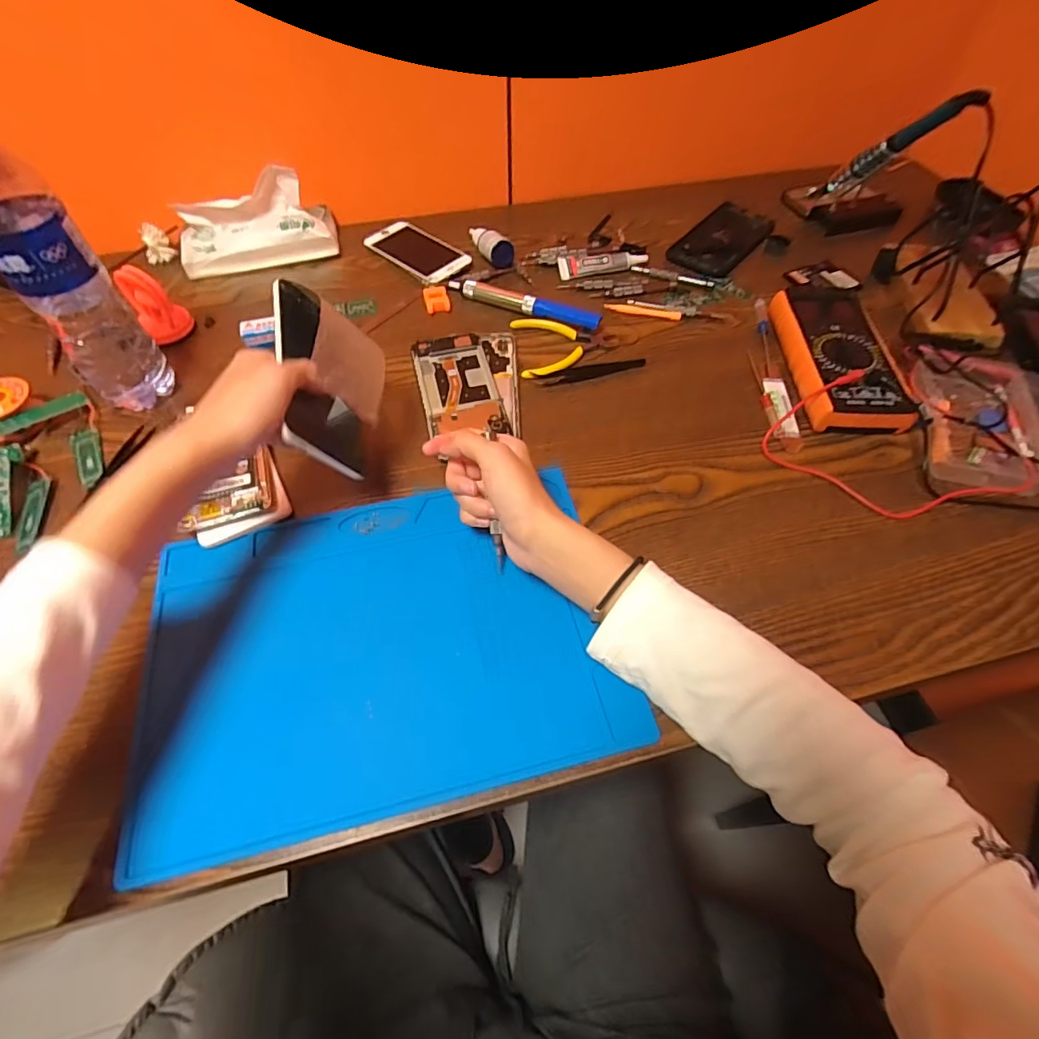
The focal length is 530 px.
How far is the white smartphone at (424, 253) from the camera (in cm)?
64.3
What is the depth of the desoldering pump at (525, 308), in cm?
57.8
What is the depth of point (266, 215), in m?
0.587
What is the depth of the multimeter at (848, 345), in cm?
51.5
